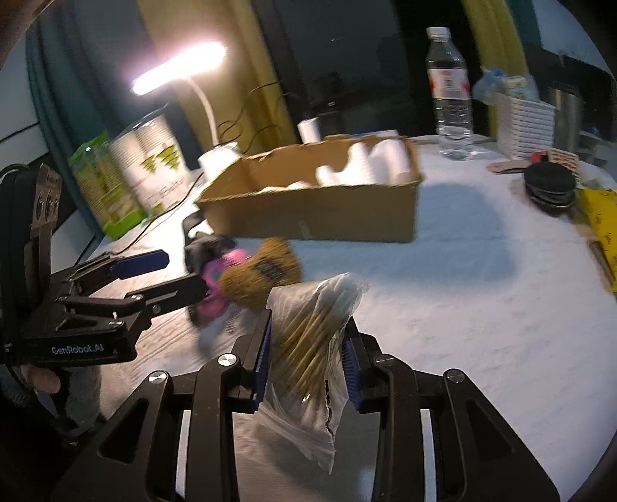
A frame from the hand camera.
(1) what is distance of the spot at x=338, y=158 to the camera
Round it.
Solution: 12 inches
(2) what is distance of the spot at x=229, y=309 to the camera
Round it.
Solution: 8 inches
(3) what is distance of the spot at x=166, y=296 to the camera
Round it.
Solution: 5 inches
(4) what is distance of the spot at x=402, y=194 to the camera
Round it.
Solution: 7 inches
